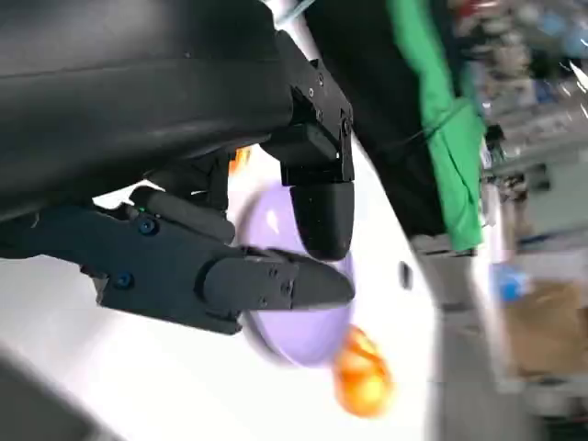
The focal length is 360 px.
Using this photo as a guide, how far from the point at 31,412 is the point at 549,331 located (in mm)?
1462

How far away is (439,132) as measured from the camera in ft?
2.53

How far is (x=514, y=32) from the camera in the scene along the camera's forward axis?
36.80 inches

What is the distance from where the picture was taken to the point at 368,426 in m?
0.47

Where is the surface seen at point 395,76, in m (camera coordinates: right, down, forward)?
(0.193, -0.291, 0.719)

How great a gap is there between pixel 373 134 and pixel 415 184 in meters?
0.16

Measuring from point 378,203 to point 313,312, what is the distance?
0.976ft

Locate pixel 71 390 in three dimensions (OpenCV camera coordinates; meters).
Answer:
(-0.128, 0.095, 0.201)

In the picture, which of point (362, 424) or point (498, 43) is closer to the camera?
point (362, 424)

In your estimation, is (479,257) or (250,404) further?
(479,257)

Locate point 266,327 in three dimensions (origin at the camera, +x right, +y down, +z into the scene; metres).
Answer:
(-0.029, 0.095, 0.326)

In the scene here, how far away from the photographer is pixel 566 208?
4.033ft

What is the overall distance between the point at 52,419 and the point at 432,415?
2.181 ft

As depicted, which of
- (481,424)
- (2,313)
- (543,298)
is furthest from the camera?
(481,424)

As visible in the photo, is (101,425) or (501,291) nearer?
(101,425)

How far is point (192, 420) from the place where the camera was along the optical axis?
260 mm

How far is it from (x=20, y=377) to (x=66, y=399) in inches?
1.09

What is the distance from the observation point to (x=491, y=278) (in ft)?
3.92

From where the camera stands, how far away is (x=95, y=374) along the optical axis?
21.3 centimetres

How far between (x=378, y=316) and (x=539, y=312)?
39.85 inches

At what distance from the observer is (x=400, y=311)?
634 millimetres

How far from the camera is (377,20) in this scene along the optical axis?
2.157 ft

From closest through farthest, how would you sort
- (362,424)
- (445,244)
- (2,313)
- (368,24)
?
1. (2,313)
2. (362,424)
3. (368,24)
4. (445,244)
